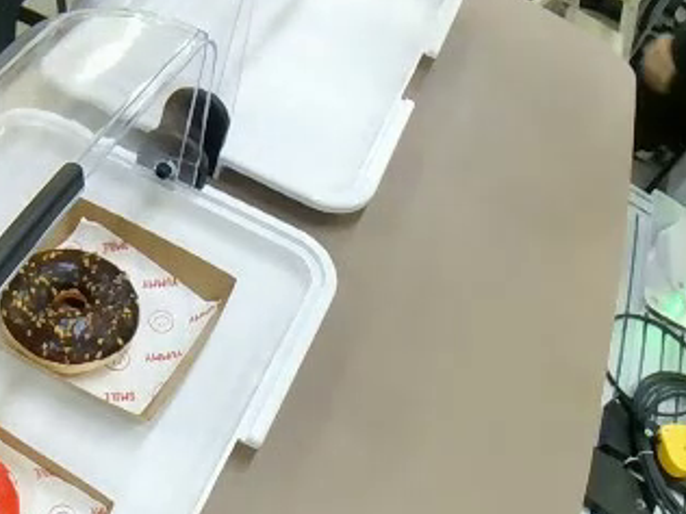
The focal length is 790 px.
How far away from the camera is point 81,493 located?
43.5cm

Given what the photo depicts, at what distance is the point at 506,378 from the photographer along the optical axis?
2.023ft

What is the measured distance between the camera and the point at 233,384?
51.9cm

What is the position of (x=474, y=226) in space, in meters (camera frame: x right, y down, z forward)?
(0.119, -0.029, 0.710)

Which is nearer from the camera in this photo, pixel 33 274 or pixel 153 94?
pixel 153 94

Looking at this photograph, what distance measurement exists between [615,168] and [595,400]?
1.064ft

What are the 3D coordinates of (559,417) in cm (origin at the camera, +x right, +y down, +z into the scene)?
(17.6, 12.5, 61.0)

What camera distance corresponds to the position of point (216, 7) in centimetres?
50.5

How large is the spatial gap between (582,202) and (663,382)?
0.834 ft

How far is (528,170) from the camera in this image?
792 mm

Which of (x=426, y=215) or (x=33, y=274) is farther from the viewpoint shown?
(x=426, y=215)

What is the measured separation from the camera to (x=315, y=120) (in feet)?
2.33

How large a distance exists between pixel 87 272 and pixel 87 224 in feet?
0.16

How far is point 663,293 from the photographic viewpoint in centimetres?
97.4

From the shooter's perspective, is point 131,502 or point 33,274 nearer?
point 131,502

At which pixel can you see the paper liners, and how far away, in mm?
(148, 337), 519 mm

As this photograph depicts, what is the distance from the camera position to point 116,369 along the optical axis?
0.49 m

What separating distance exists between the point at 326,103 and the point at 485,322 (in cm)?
25.2
